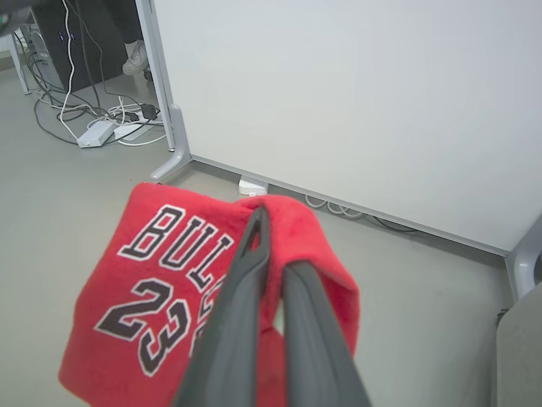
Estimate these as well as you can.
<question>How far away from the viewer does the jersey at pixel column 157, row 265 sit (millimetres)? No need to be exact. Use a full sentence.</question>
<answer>In this image, the depth of the jersey at pixel column 157, row 265 is roughly 106 millimeters.</answer>
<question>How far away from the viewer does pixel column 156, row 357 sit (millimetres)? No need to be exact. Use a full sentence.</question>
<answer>In this image, the depth of pixel column 156, row 357 is roughly 103 millimeters.</answer>
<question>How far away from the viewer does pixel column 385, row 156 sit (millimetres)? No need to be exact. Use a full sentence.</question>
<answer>In this image, the depth of pixel column 385, row 156 is roughly 613 millimeters.</answer>
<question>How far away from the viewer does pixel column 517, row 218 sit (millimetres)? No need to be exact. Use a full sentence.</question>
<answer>In this image, the depth of pixel column 517, row 218 is roughly 557 millimeters.</answer>
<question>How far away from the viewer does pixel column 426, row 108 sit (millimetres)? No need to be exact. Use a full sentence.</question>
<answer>In this image, the depth of pixel column 426, row 108 is roughly 519 millimeters.</answer>
